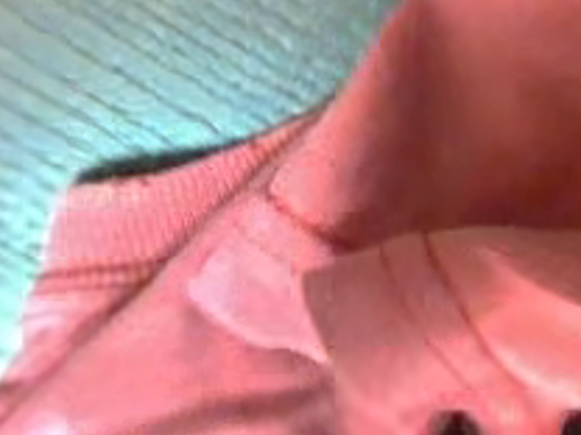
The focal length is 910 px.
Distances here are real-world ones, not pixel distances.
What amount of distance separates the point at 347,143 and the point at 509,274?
0.113ft

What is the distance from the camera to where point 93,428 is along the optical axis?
17.1 centimetres

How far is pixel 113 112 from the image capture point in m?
0.163

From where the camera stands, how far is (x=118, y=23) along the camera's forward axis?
0.524 feet

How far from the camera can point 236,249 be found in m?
0.161

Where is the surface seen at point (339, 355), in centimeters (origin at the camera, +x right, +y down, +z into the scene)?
(0.9, 2.3, 15.8)

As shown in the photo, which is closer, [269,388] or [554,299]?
[554,299]

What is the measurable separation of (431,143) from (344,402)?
4.6cm

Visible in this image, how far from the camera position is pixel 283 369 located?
162mm

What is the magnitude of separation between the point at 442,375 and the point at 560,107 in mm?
48

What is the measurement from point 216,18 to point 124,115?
23 millimetres

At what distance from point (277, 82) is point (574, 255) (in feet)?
0.189

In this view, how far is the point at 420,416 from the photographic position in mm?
154

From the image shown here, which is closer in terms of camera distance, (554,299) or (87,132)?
(554,299)

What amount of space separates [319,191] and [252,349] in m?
0.030

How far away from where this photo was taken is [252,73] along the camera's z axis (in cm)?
15.8

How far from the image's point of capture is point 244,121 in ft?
0.524

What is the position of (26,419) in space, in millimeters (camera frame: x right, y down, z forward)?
(-43, 34, 173)

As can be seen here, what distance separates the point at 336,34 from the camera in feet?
0.507

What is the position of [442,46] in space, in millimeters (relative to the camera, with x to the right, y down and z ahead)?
(25, -28, 147)
